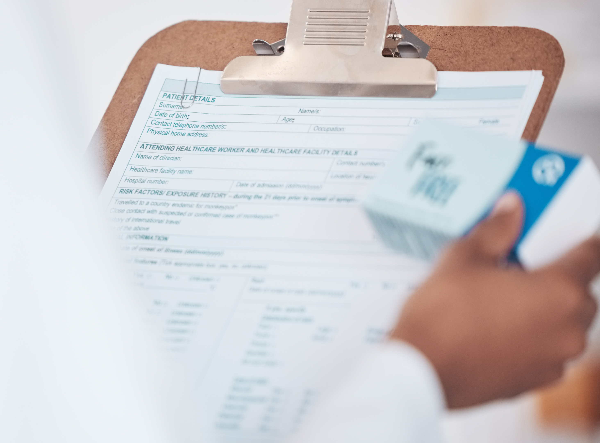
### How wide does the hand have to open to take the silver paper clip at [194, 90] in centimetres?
0.7

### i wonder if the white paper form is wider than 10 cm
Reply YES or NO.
YES

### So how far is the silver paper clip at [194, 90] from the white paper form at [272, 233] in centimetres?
11.2

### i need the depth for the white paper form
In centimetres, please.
38.3

